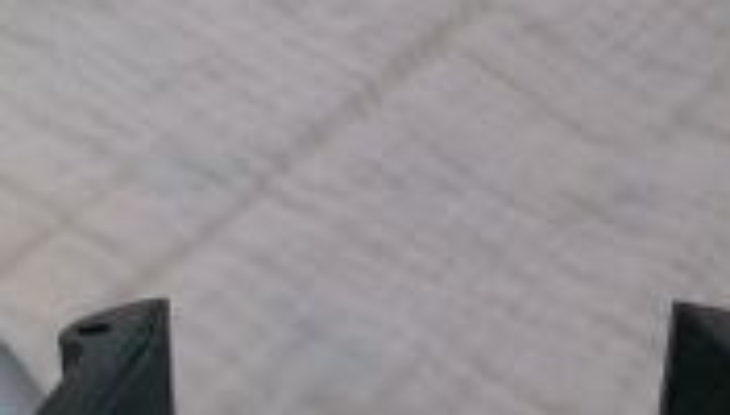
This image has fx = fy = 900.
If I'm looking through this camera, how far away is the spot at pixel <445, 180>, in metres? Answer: 0.200 m.
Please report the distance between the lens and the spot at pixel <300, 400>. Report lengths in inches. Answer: 6.0 in.
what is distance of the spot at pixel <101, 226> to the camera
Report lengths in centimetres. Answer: 17.4 cm.
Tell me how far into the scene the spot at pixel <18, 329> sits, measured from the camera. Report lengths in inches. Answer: 6.0 in.
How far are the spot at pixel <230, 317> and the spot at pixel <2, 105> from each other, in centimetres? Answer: 7.6 cm.
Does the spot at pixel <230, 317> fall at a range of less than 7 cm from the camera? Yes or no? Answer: No.
